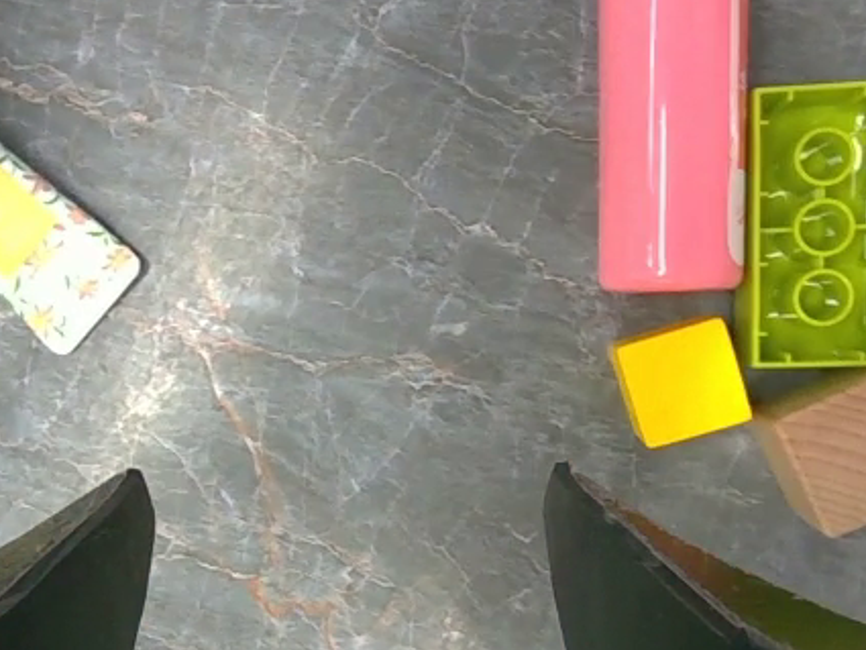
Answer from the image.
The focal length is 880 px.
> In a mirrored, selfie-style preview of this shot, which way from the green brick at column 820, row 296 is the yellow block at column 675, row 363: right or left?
right
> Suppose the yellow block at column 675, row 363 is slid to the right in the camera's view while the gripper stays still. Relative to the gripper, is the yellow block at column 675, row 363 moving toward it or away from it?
away from it
